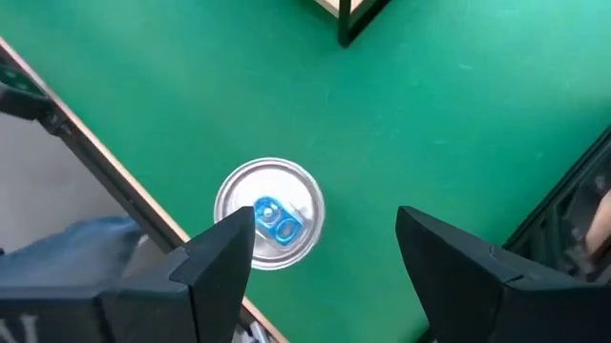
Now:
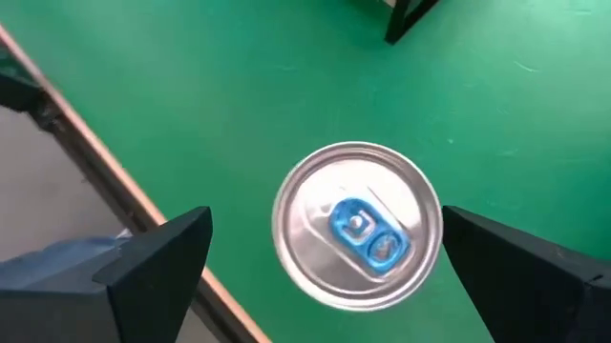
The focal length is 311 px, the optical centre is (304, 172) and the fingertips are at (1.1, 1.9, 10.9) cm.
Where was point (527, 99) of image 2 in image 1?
[462, 93]
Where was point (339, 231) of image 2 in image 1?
[256, 215]
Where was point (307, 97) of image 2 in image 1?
[271, 97]
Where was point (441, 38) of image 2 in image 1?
[388, 40]
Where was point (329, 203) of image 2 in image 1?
[251, 197]
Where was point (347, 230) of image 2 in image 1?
[262, 217]
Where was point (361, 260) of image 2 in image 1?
[271, 234]
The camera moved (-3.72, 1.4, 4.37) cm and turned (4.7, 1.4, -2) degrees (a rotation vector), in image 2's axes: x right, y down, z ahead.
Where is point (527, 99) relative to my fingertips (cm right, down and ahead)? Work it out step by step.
Same point in image 1: (462, 93)
Lens distortion: small
Without the rotation = (462, 93) rotated by (-4.7, -1.4, 2) degrees = (452, 126)
Shift in x = 452 - 527 = -75 px
Pixels from centre = 452 - 304 = 148 px
Depth = (focal length · move right - pixels from centre · move ahead) / shift = (311 · (-3.72) - 148 · 4.37) / (-75) = (-1156.92 - 646.76) / (-75) = -1803.68 / (-75) = 24.0 cm
Right of the camera ≈ 17.4 cm
Down from the camera ≈ -5.7 cm
Offset = (right, down, depth) - fingertips = (17.4, -5.7, 24.0) - (1.1, 1.9, 10.9) = (16.3, -7.6, 13.1) cm
Between the fingers? no
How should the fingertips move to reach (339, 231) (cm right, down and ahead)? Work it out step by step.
Same point in image 1: (256, 215)
Lens distortion: small
Without the rotation = (256, 215) rotated by (-4.7, -1.4, 2) degrees = (245, 240)
Shift in x = 245 - 339 = -94 px
Pixels from centre = 245 - 304 = -59 px
Depth = (focal length · move right - pixels from centre · move ahead) / shift = (311 · (-3.72) - (-59) · 4.37) / (-94) = (-1156.92 - (-257.83)) / (-94) = -899.09 / (-94) = 9.6 cm
Right of the camera = (x - centre x) · depth / focal length = (339 - 304) · 9.6 / 311 = 1.1 cm
Down from the camera = (y - centre y) · depth / focal length = (231 - 172) · 9.6 / 311 = 1.8 cm
Offset = (right, down, depth) - fingertips = (1.1, 1.8, 9.6) - (1.1, 1.9, 10.9) = (0.0, -0.1, -1.3) cm
Between the fingers? yes
